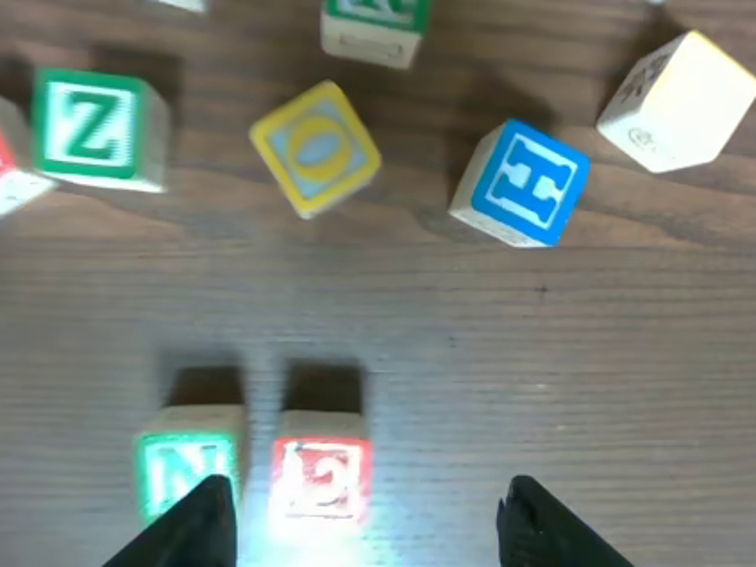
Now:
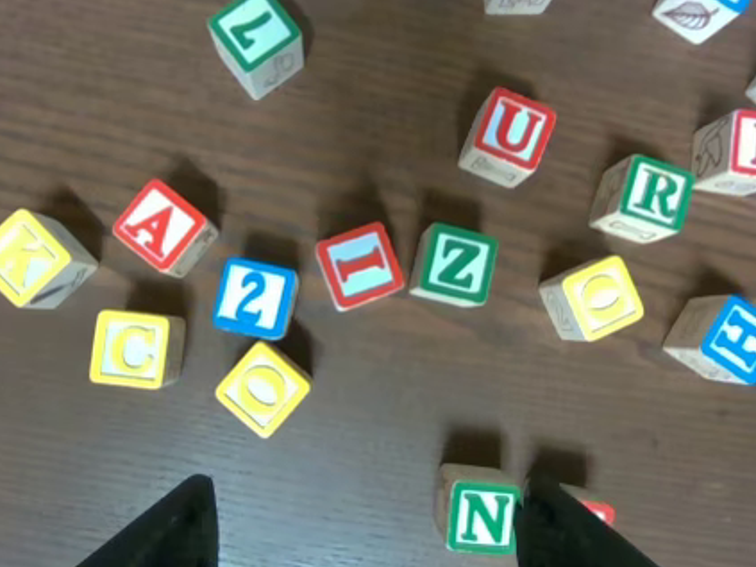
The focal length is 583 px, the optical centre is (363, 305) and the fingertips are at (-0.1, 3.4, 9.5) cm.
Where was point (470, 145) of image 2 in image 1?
out of view
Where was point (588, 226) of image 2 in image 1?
[323, 52]
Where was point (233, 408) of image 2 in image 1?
out of view
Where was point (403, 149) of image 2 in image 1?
out of view
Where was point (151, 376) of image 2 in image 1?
out of view
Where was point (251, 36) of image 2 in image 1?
out of view
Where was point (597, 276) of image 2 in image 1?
[305, 117]
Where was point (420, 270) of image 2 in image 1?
[37, 143]
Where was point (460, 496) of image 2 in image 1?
[147, 453]
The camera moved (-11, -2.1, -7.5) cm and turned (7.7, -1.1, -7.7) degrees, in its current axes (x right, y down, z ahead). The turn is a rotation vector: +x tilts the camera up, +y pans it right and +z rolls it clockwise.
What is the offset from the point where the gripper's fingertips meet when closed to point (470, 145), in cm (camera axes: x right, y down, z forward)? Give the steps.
Same point in image 1: out of view, so can't triangulate
Depth ≈ 25.9 cm
Right of the camera = (x - centre x) · depth / focal length = (470 - 363) · 25.9 / 583 = 4.8 cm
Down from the camera = (y - centre y) · depth / focal length = (145 - 305) · 25.9 / 583 = -7.1 cm
Offset = (right, down, depth) - fingertips = (4.8, -7.1, 25.9) - (-0.1, 3.4, 9.5) = (4.9, -10.5, 16.4) cm
Would closing now pinch that exact spot? no
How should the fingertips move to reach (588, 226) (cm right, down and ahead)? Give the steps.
Same point in image 1: (323, 52)
Lens distortion: small
Corrected for the turn = (323, 52) rotated by (-7.7, 1.1, 7.7) degrees = (363, 138)
Disparity in x = 363 - 588 = -225 px
Pixels from centre = 363 - 363 = 0 px
Depth = (focal length · move right - pixels from centre · move ahead) / disparity = (583 · (-11) - 0 · (-7.5)) / (-225) = (-6413 - 0) / (-225) = -6413 / (-225) = 28.5 cm
Right of the camera = (x - centre x) · depth / focal length = (588 - 363) · 28.5 / 583 = 11.0 cm
Down from the camera = (y - centre y) · depth / focal length = (226 - 305) · 28.5 / 583 = -3.9 cm
Offset = (right, down, depth) - fingertips = (11.0, -3.9, 28.5) - (-0.1, 3.4, 9.5) = (11.1, -7.3, 19.0) cm
Would closing now pinch that exact spot? no
